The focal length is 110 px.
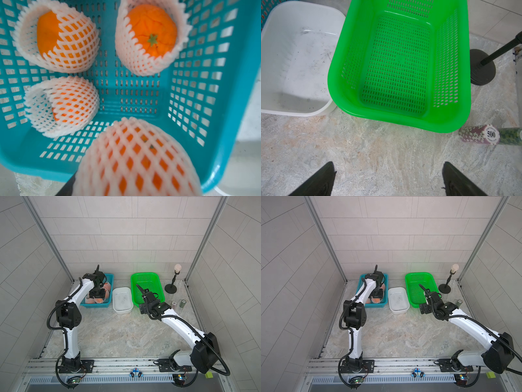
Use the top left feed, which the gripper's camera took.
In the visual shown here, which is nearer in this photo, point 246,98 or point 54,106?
point 246,98

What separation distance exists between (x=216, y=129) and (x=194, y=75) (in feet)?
0.185

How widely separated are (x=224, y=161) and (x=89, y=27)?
195 mm

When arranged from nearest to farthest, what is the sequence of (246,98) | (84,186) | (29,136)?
(84,186) < (246,98) < (29,136)

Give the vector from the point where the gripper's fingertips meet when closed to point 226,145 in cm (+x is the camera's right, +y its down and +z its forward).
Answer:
(8.6, -1.7, 0.3)

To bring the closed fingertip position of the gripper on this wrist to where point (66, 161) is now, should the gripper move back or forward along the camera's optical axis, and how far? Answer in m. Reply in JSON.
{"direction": "forward", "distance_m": 0.040}

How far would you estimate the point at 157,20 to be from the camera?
110 mm

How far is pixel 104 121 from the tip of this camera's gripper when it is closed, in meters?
0.115

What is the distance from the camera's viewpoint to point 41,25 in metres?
0.115

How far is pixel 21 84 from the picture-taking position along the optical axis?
141 millimetres

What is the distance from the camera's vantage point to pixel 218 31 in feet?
0.323

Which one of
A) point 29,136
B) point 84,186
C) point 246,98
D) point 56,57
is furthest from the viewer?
point 29,136

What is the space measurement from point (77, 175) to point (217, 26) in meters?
0.154

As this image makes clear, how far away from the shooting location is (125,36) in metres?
0.098

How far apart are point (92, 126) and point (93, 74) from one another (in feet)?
0.278

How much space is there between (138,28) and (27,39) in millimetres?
116

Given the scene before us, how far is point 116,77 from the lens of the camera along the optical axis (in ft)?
0.618

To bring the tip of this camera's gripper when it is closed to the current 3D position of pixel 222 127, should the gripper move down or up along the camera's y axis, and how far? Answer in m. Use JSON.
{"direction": "up", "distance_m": 0.032}

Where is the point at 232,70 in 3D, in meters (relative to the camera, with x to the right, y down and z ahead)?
(0.076, -0.019, 0.087)

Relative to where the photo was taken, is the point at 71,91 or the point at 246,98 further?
the point at 71,91

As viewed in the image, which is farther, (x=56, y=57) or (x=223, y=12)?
(x=56, y=57)

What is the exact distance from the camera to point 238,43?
3.29 inches

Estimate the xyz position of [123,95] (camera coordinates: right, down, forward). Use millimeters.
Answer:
(-14, -4, 195)

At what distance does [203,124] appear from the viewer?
0.368 feet

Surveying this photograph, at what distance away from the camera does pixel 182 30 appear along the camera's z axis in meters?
0.100

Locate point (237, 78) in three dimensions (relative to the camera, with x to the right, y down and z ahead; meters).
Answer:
(0.077, -0.013, 0.084)

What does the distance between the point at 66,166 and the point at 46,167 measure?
0.024m
